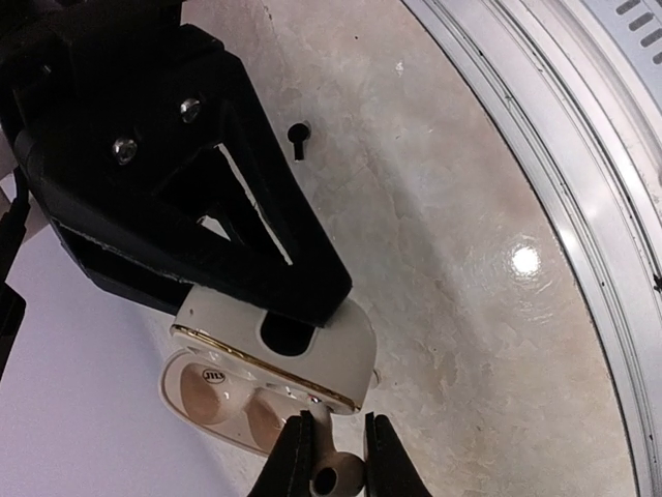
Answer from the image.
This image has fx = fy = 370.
What's the camera's distance to the point at 297,407? Roughly is fine. Answer: 4in
how far the point at 297,407 from the point at 524,373
Roughly is fine. Answer: 7in
Tell me how far into the scene the point at 523,315 sits, measured from the camera. Roughly is fine. Answer: 8in
What's the distance from my viewpoint to the point at 612,384? Roughly is fine. Answer: 7in
